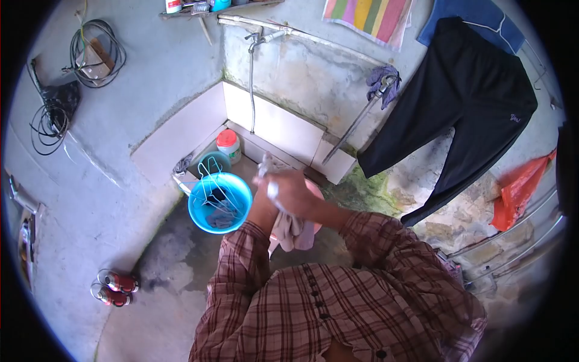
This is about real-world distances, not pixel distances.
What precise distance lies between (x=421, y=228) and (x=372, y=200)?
44.9 cm

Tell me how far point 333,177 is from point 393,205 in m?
0.468

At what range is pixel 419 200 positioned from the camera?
2.965ft

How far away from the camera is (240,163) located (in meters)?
1.552

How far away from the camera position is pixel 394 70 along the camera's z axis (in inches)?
20.87

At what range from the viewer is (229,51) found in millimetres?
1016

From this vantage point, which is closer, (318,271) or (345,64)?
(318,271)

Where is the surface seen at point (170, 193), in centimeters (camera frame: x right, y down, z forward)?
(-90.6, 18.4, 122.4)

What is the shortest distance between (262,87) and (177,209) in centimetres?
117.3

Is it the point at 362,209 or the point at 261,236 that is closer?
the point at 261,236

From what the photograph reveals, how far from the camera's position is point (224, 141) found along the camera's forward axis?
1.304m

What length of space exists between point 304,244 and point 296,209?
426 mm

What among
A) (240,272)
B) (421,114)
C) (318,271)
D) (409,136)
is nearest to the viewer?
(240,272)

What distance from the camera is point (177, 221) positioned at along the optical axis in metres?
1.299

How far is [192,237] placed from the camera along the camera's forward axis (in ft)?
4.105

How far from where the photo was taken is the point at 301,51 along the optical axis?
2.577ft

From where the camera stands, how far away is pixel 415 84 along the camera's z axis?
54.5 cm

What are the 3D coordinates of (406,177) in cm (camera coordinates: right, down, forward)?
(66.9, 4.2, 89.5)

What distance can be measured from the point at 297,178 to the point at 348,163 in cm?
80.4

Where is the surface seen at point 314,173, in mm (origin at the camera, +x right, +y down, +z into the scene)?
(185, 27, 1318)

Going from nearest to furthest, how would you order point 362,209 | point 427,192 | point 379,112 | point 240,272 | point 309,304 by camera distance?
1. point 309,304
2. point 240,272
3. point 379,112
4. point 427,192
5. point 362,209

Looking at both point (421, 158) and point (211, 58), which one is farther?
point (211, 58)

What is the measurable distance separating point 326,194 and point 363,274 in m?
1.258
